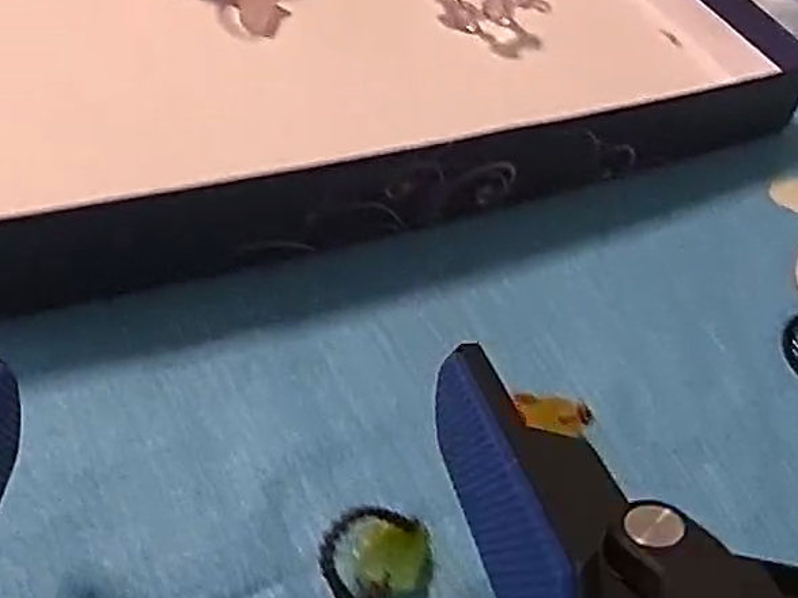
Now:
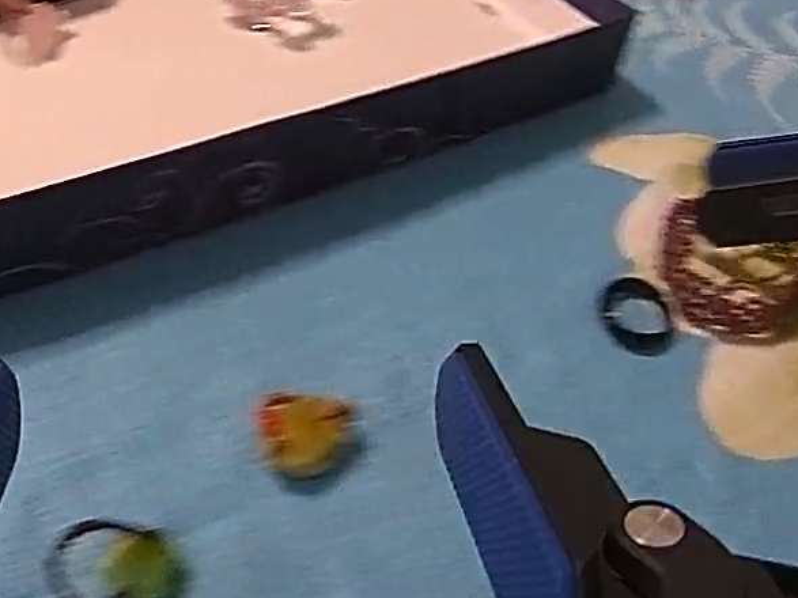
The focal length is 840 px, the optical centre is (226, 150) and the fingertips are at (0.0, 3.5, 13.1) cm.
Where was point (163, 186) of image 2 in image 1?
[416, 177]
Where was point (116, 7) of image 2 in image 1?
out of view
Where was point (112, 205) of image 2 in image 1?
[374, 190]
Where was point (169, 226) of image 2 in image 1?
[408, 217]
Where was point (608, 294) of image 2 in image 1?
[791, 327]
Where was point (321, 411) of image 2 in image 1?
[563, 411]
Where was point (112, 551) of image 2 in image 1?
[369, 539]
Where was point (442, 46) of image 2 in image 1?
[639, 71]
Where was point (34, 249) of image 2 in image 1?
[280, 226]
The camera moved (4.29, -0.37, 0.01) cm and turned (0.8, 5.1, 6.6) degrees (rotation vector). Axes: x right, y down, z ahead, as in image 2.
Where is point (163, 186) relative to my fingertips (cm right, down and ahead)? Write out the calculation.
Match in image 1: (416, 177)
Lens distortion: small
Without the rotation = (416, 177) rotated by (-0.8, -5.1, -6.6) degrees = (341, 171)
Disparity in x = 341 - 163 = 178 px
Pixels from centre = 341 - 226 = 115 px
Depth = (focal length · move right - pixels from centre · move ahead) / disparity = (840 · 4.29 - 115 · 0.01) / 178 = (3603.6 - 1.15) / 178 = 3602.45 / 178 = 20.2 cm
Right of the camera = (x - centre x) · depth / focal length = (163 - 226) · 20.2 / 840 = -1.5 cm
Down from the camera = (y - centre y) · depth / focal length = (186 - 150) · 20.2 / 840 = 0.9 cm
From the fingertips = (right, down, depth) - fingertips = (-1.5, 0.9, 20.2) - (0.0, 3.5, 13.1) = (-1.5, -2.6, 7.1) cm
If I closed now, would that point be between the fingertips? no
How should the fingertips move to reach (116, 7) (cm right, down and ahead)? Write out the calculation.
Match in image 1: out of view, so can't triangulate
Depth by eye ≈ 29.7 cm
Right of the camera = (x - centre x) · depth / focal length = (116 - 226) · 29.7 / 840 = -3.9 cm
Down from the camera = (y - centre y) · depth / focal length = (7 - 150) · 29.7 / 840 = -5.1 cm
From the fingertips = (right, down, depth) - fingertips = (-3.9, -5.1, 29.7) - (0.0, 3.5, 13.1) = (-3.9, -8.6, 16.6) cm
If I closed now, would that point be between the fingertips? no
